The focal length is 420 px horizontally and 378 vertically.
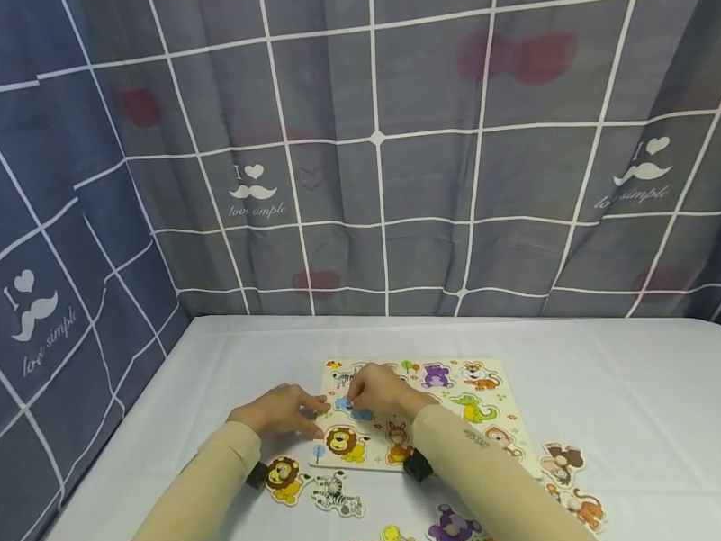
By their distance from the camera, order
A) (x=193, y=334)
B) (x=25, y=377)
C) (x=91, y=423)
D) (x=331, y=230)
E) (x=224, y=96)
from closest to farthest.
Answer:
(x=25, y=377) < (x=91, y=423) < (x=224, y=96) < (x=331, y=230) < (x=193, y=334)

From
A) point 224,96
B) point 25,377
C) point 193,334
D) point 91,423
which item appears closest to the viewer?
point 25,377

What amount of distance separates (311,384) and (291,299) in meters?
0.229

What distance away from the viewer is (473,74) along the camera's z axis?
1.985 ft

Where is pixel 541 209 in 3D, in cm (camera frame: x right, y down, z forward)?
(28.6, -10.9, 71.2)

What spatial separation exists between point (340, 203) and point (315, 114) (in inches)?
6.65

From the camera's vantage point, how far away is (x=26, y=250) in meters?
0.424

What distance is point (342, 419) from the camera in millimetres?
644

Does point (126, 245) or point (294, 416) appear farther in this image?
point (126, 245)

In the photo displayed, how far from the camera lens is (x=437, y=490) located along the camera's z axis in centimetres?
54.0

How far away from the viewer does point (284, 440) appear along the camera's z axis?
61.4cm

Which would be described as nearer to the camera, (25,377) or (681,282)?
(25,377)

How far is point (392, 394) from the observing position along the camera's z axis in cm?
57.4

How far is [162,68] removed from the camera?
0.605m

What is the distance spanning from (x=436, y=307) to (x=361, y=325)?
6.19 inches

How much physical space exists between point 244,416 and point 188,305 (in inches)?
18.29

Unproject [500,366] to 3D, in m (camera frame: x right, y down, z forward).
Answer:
(0.229, 0.177, 0.731)

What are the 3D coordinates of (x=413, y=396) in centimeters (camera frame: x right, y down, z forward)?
(6.7, 18.1, 55.6)

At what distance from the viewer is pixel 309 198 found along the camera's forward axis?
28.80 inches

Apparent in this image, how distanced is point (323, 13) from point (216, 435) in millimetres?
621

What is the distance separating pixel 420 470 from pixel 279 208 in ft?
1.646

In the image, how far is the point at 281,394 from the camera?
1.950ft

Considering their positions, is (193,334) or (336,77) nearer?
(336,77)
